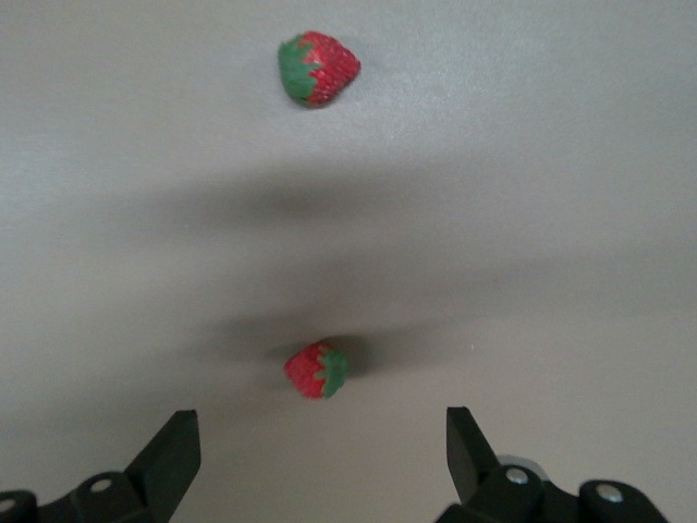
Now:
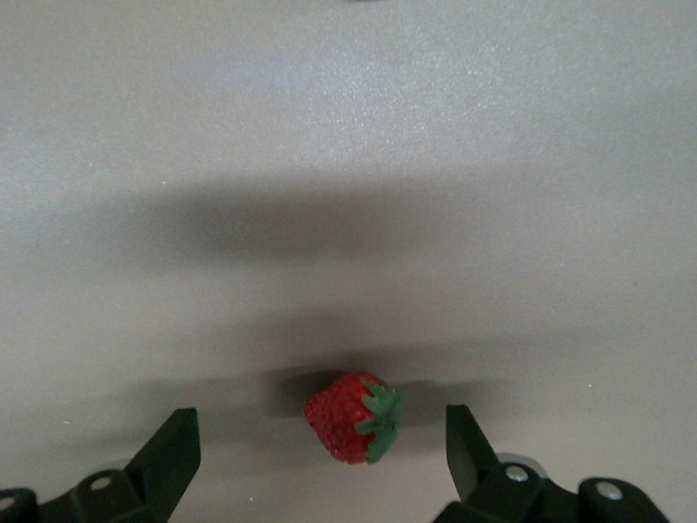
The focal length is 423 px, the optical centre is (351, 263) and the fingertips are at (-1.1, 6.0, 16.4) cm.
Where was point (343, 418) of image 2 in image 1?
[305, 372]
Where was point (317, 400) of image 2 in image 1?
[292, 361]
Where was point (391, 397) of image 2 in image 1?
[338, 357]
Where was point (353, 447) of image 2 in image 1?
[313, 388]
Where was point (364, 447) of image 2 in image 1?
[319, 387]
